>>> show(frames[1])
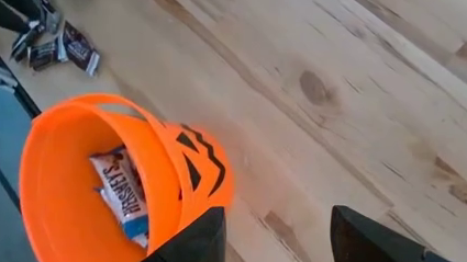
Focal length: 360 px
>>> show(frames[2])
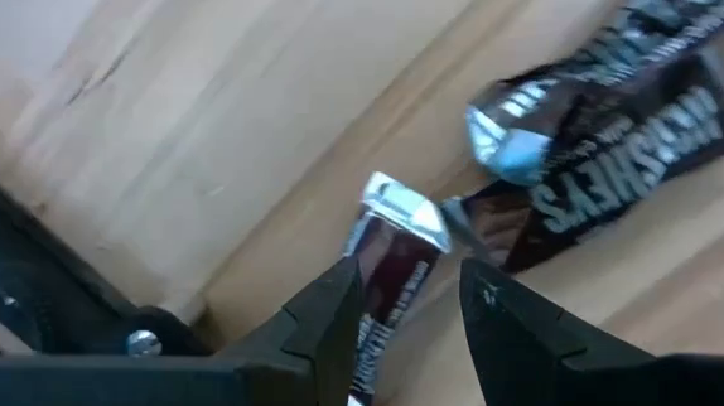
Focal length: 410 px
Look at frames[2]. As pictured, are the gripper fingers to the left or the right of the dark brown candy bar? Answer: left
